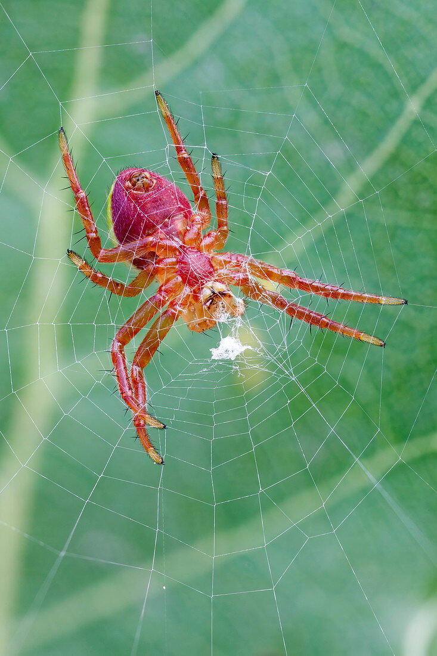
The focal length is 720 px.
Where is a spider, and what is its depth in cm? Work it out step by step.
Position in the image: (182, 267)
Edges: (59, 141), (382, 346)
Size in pixels = sqrt((382 - 59)^2 + (346 - 141)^2) = 383 px
Physical size ≈ 1.6 cm
Depth = focal length * physical size / size in pixels = 720 * 1.6 / 383 = 3.0 cm
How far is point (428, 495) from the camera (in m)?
0.03
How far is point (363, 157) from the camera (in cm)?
3.0
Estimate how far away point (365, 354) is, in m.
0.03
